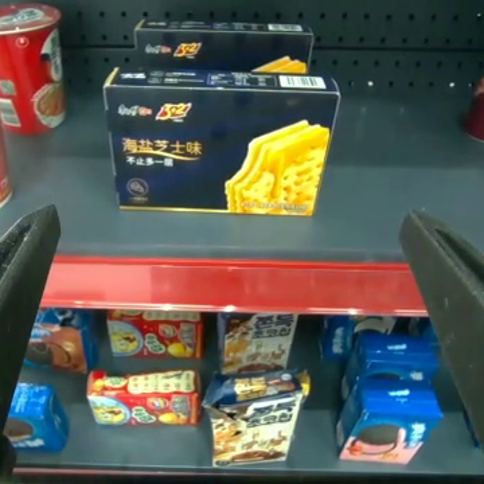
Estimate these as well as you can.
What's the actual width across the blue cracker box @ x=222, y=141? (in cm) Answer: I'd estimate 10.1cm.
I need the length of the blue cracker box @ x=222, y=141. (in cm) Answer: Somewhere around 15.3cm.
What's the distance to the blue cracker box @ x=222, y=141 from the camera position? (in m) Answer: Around 0.304m.
